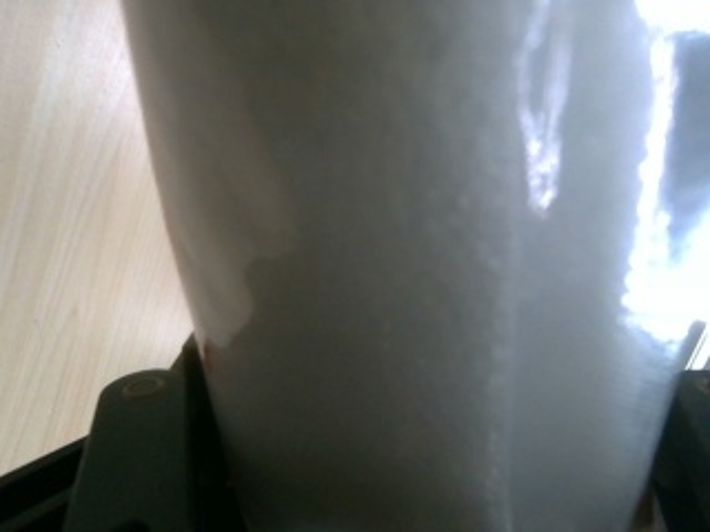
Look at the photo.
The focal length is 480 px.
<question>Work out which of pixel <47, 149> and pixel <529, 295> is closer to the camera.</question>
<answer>pixel <529, 295></answer>
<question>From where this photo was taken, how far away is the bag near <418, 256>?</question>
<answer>~5.3 centimeters</answer>
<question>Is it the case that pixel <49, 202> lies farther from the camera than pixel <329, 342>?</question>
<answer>yes</answer>
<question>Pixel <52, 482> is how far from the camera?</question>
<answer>~6.7 centimeters</answer>
